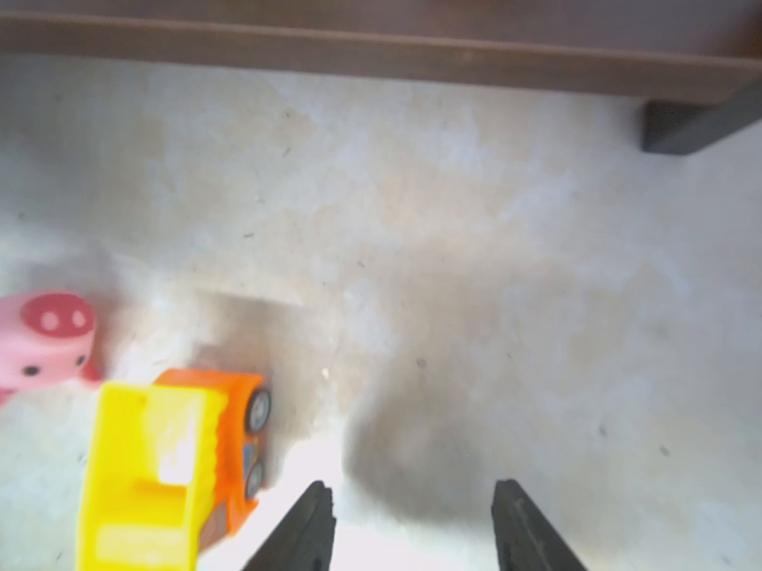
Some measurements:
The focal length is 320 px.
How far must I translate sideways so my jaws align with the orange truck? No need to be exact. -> 67 mm to the left
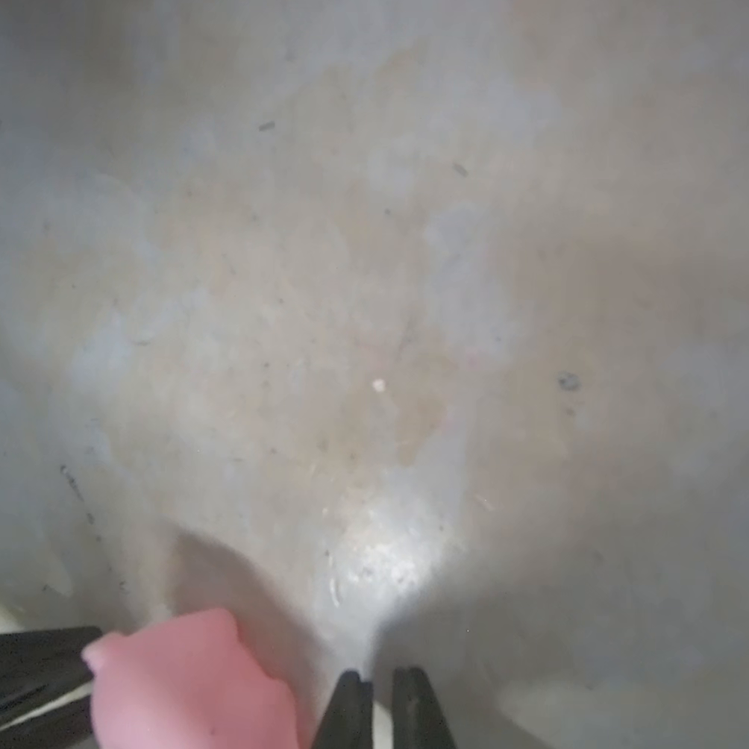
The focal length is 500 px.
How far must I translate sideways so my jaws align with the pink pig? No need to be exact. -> 39 mm to the left
